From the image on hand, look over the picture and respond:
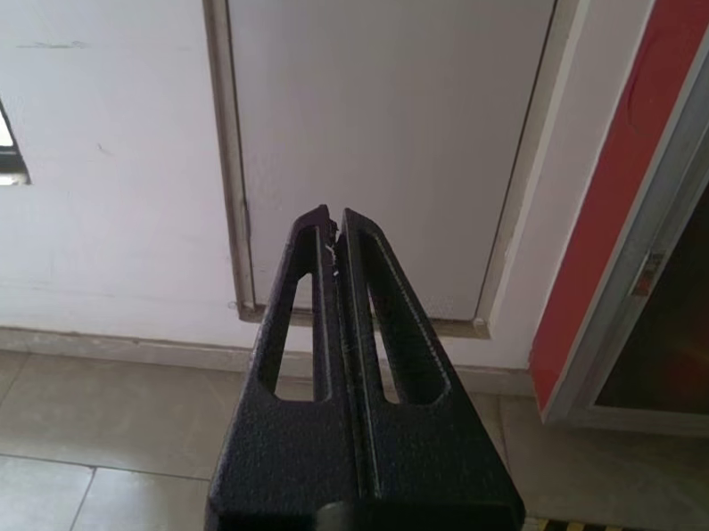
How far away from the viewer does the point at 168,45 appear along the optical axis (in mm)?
915

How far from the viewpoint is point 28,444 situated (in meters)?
1.260

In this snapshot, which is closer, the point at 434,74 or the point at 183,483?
the point at 434,74

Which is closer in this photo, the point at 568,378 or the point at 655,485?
the point at 568,378

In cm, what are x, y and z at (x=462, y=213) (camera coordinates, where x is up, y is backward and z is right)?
(10.4, -115.9, 20.4)

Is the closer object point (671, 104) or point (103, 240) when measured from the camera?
point (671, 104)

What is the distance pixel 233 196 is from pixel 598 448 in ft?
3.182

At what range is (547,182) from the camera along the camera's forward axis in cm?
106.7

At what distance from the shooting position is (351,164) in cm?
109.1

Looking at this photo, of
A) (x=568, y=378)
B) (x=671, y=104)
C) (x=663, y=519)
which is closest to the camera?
(x=671, y=104)

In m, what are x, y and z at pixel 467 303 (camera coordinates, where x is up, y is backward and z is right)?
(-0.080, -1.320, 0.243)

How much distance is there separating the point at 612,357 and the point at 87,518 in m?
1.070

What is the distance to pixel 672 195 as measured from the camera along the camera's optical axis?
863 millimetres

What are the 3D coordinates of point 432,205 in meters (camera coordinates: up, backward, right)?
(0.119, -1.148, 0.145)

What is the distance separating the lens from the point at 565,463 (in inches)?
52.45

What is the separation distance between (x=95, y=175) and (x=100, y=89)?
0.618 ft

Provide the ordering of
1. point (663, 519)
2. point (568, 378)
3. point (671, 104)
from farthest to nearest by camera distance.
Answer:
1. point (663, 519)
2. point (568, 378)
3. point (671, 104)

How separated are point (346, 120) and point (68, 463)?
96.1cm

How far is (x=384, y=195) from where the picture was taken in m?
1.135

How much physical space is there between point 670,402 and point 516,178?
0.515 meters

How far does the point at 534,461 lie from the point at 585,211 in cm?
58.2

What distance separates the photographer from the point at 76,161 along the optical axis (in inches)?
41.95

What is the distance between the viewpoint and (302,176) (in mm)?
1111
